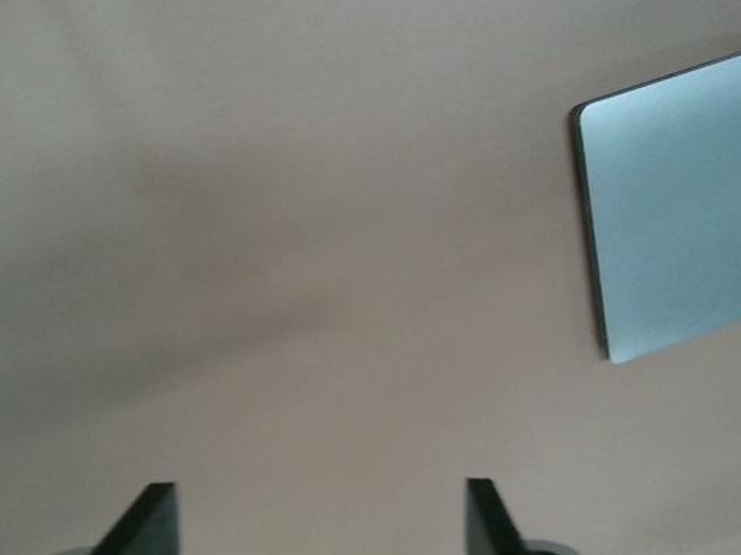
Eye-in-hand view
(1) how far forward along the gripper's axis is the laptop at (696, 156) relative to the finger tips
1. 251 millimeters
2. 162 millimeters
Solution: 1.
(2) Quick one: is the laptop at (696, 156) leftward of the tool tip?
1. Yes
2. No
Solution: 2.
